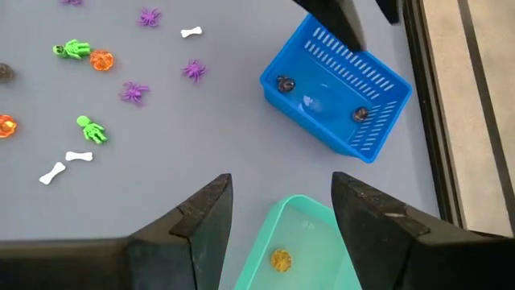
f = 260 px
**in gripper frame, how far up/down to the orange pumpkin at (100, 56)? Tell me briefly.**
It's 0.047 m up.

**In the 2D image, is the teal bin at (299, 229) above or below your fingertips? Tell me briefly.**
In the 2D image, the teal bin at (299, 229) is below the fingertips.

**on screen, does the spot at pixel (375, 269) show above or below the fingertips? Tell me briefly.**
In the picture, the spot at pixel (375, 269) is below the fingertips.

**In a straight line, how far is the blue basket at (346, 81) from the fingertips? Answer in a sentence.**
The gap between the jaw tips and the blue basket at (346, 81) is about 0.284 m.

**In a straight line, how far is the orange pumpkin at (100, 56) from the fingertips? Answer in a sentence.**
The gap between the jaw tips and the orange pumpkin at (100, 56) is about 0.293 m.

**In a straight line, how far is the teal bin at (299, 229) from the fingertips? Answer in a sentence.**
The gap between the jaw tips and the teal bin at (299, 229) is about 0.221 m.

